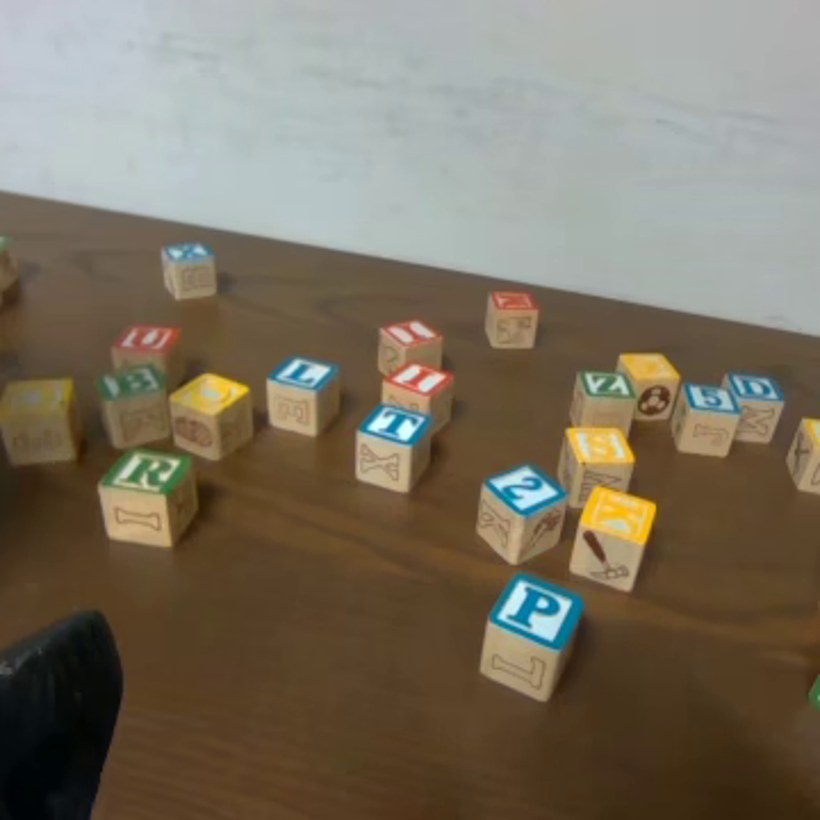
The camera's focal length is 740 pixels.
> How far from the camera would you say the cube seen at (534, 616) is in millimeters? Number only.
276
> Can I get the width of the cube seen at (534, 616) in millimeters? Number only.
32
